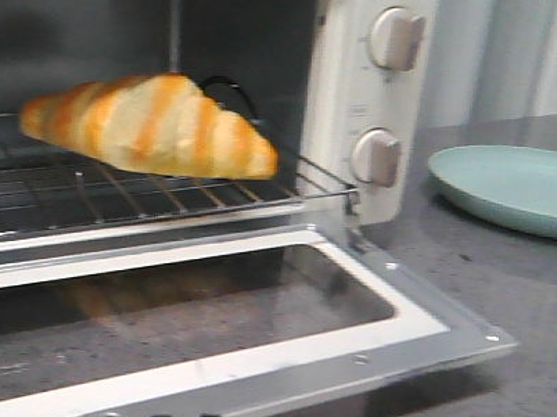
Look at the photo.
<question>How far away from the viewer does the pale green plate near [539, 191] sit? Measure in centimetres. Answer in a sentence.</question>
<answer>Relative to the camera, the pale green plate near [539, 191] sits at a depth of 62.4 centimetres.</answer>
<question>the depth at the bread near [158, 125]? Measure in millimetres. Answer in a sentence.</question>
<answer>From the lens, the bread near [158, 125] is about 378 millimetres away.</answer>
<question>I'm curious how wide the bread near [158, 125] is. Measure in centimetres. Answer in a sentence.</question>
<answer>In reality, the bread near [158, 125] is 5.4 centimetres wide.</answer>
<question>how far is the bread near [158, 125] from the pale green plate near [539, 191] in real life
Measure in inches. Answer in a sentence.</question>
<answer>distance from the pale green plate near [539, 191] to the bread near [158, 125] is roughly 16.4 inches</answer>
